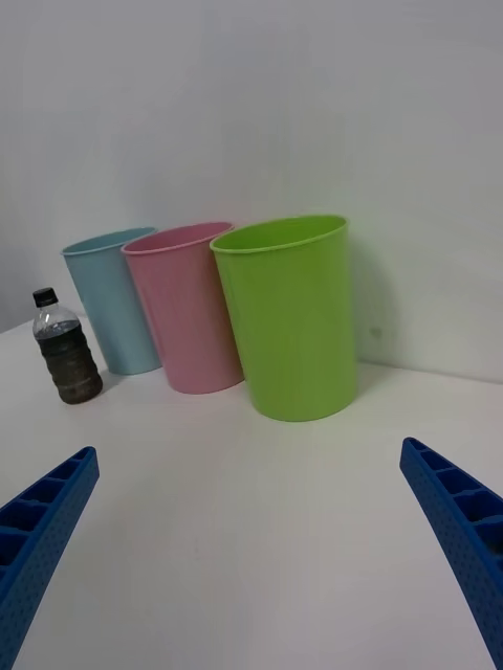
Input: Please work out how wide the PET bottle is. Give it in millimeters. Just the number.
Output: 68
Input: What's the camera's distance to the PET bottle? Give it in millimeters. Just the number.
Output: 625
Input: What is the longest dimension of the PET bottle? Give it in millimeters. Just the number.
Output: 189
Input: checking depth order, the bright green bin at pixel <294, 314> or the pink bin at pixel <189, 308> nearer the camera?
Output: bright green bin
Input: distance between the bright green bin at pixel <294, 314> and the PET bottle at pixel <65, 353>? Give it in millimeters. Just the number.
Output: 376
